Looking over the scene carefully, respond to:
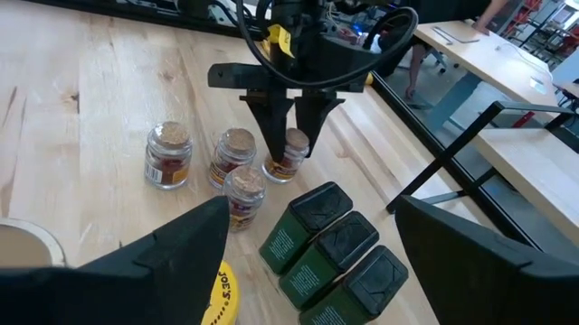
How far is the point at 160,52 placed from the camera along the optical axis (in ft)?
1.433

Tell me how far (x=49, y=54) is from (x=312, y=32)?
318 millimetres

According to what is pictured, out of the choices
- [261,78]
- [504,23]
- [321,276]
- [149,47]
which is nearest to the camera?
[321,276]

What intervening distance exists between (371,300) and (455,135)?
9.468ft

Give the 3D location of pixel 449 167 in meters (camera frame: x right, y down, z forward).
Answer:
(0.285, 0.011, 0.521)

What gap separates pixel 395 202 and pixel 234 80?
0.877 feet

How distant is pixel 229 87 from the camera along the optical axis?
0.815 ft

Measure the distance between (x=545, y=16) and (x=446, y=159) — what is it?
4823 millimetres

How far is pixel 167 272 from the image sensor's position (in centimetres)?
6.3

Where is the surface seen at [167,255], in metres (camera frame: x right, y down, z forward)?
(-0.027, 0.021, 0.064)

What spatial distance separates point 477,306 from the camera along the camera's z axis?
68 mm

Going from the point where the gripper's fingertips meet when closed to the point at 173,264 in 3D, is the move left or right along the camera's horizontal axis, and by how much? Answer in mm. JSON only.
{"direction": "left", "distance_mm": 36}

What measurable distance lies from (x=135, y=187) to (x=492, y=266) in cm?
28.5

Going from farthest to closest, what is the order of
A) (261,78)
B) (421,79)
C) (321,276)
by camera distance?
(421,79) → (261,78) → (321,276)

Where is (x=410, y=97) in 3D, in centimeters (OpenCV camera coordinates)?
(117.1, -62.3, 282.8)

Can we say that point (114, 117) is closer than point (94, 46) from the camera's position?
Yes

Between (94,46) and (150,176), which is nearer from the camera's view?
(150,176)

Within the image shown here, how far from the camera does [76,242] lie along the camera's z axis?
0.226m

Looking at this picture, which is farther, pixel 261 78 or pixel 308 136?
pixel 308 136

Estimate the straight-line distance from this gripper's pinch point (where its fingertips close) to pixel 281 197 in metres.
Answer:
0.228

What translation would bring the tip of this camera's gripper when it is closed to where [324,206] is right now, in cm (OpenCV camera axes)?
(1.8, 1.7, 12.5)

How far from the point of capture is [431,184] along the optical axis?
1.553ft

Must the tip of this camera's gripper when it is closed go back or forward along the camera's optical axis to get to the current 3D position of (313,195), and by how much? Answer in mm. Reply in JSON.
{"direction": "forward", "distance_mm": 128}

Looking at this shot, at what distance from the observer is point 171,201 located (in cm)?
28.0

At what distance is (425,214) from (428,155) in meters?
0.495

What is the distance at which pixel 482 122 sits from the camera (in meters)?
0.286

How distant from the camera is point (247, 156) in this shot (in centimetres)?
28.2
